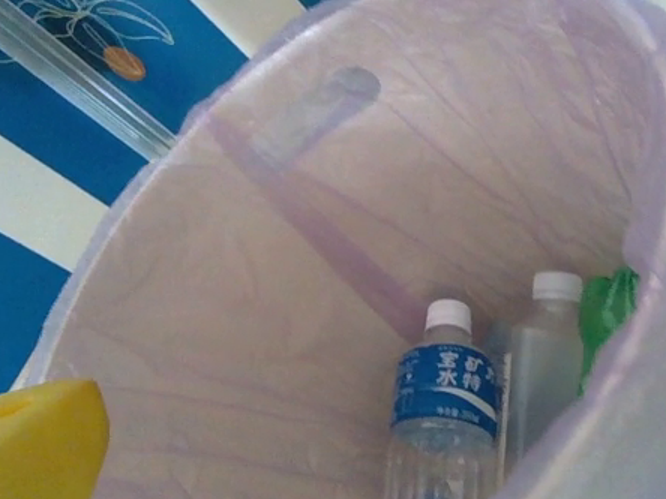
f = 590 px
Suppose the image is cut down the middle and the two halves trade places. Would the white cap at (446, 312) then sit in the right-hand half?
a: no b: yes
Answer: a
Which side of the bin at (467, 126) would you tap to send it toward the middle of the picture, right or left?
a: left b: right
Answer: b
